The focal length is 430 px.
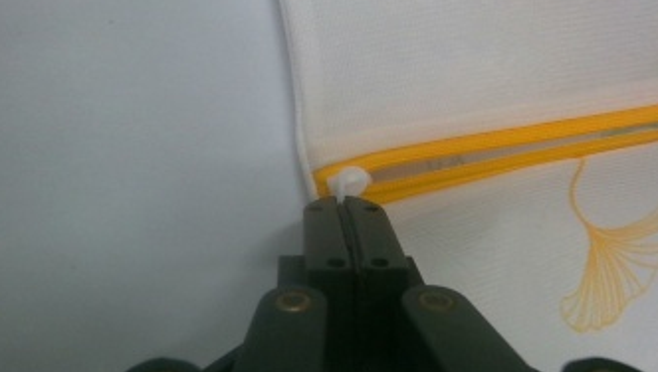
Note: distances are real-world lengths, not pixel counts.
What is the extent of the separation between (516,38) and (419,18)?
3.8 cm

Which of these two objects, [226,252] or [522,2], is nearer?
[226,252]

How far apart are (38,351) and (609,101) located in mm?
196

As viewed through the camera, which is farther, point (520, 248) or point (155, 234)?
point (520, 248)

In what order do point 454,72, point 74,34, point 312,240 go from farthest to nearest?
point 454,72 > point 74,34 > point 312,240

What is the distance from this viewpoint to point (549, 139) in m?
0.15

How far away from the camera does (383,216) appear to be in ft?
0.32

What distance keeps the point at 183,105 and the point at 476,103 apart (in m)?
0.09

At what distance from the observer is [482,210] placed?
0.14 metres

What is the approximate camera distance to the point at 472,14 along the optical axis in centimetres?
12.9

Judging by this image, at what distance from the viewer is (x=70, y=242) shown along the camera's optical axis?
0.10 metres

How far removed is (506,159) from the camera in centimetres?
14.2

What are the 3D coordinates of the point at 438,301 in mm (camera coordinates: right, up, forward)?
(18, -19, 71)

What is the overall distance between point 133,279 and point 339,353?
2.28 inches

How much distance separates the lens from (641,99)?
0.560ft

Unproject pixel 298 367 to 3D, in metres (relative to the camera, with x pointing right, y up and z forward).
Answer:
(-0.004, -0.024, 0.056)

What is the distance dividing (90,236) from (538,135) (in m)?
0.14

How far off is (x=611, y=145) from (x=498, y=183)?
0.183 feet

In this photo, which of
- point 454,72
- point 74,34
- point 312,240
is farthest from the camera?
point 454,72

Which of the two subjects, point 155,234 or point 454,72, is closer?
point 155,234

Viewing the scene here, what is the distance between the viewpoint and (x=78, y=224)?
0.332 feet

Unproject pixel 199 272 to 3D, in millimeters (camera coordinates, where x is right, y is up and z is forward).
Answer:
(-34, -23, 110)

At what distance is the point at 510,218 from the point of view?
0.473ft
